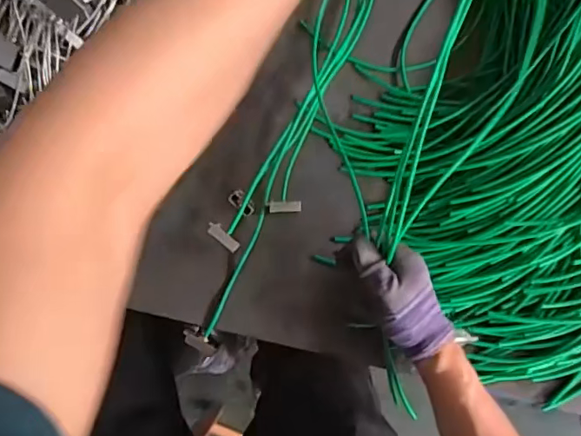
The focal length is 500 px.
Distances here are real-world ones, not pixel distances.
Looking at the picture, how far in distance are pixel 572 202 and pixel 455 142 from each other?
0.123m

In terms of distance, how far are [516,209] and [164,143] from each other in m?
0.366

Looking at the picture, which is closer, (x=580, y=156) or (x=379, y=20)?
(x=580, y=156)

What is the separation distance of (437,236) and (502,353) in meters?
0.128

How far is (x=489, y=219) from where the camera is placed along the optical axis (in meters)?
0.480

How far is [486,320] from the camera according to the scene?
0.478 metres

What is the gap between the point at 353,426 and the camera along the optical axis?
0.520 m

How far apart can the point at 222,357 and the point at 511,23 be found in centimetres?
80.5

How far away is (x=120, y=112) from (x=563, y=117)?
1.423ft

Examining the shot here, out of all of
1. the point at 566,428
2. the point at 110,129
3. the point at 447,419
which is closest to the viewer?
the point at 110,129

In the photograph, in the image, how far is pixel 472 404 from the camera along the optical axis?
399 millimetres

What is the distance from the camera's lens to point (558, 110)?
485mm

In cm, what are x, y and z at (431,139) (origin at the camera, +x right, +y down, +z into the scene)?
(14.8, -8.3, 52.2)

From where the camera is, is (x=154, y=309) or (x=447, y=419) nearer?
(x=447, y=419)

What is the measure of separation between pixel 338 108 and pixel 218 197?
0.556 feet

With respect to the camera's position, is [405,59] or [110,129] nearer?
[110,129]

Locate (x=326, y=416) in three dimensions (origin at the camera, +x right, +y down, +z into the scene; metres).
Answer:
(0.039, 0.216, 0.541)

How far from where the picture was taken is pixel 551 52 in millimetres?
505

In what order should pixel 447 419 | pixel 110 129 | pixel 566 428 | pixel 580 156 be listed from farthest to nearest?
pixel 566 428
pixel 580 156
pixel 447 419
pixel 110 129

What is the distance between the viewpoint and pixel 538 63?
0.505 metres

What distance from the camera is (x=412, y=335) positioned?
42.0 centimetres

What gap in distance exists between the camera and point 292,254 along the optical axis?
0.521 m

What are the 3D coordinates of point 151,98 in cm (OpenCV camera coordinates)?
(-6.3, -5.4, 22.5)
